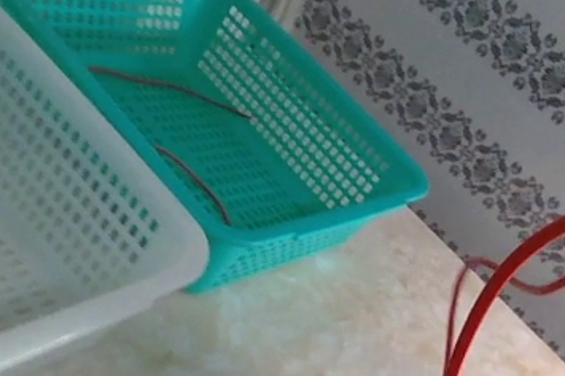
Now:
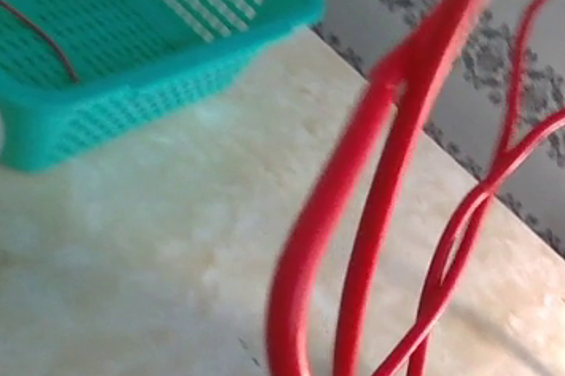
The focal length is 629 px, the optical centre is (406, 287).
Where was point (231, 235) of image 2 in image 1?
[338, 361]
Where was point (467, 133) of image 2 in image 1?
[532, 299]
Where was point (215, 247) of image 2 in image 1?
[325, 369]
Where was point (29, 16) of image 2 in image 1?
[202, 180]
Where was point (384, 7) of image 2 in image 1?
[467, 192]
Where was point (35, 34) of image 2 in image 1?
[205, 193]
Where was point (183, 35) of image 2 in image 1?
[311, 202]
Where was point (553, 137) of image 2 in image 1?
out of view
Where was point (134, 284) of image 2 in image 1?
out of view
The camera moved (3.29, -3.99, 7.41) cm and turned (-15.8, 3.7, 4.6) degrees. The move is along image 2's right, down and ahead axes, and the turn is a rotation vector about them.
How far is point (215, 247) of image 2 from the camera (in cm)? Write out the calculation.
In image 1: (325, 369)
Lens distortion: small
Without the rotation = (325, 369) rotated by (15.8, -3.7, -4.6) degrees = (283, 203)
Disparity in x = 283 - 215 = 68 px
Pixels from centre = 283 - 406 = -123 px
Depth = (focal length * move right - pixels from centre * move ahead) / disparity = (629 * 3.29 - (-123) * 7.41) / 68 = (2069.41 - (-911.43)) / 68 = 2980.84 / 68 = 43.8 cm
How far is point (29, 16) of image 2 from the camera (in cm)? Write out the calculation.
In image 1: (202, 180)
Lens distortion: too large to triangulate
Estimated depth ≈ 44.1 cm
